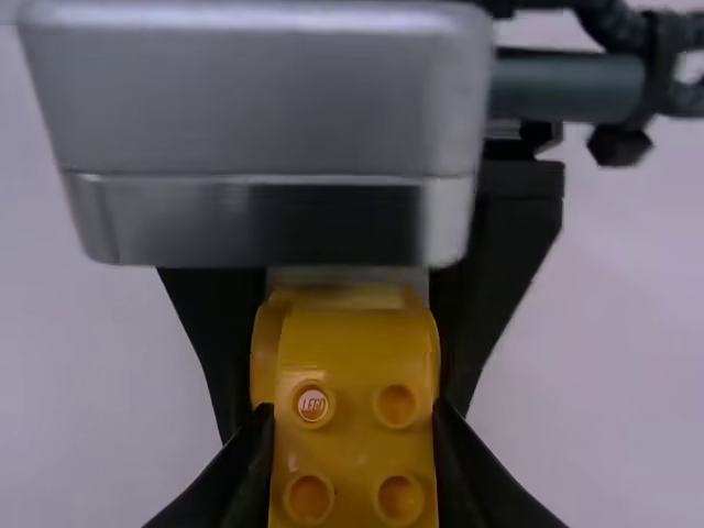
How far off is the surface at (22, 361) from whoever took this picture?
approximately 14.7 centimeters

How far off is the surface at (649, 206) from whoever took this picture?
approximately 20.3 centimeters

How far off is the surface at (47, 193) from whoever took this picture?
approximately 17.9 centimeters

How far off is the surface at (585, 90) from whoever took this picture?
approximately 6.3 centimeters

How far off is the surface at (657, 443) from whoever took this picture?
approximately 15.2 centimeters

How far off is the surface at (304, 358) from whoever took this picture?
approximately 8.9 centimeters

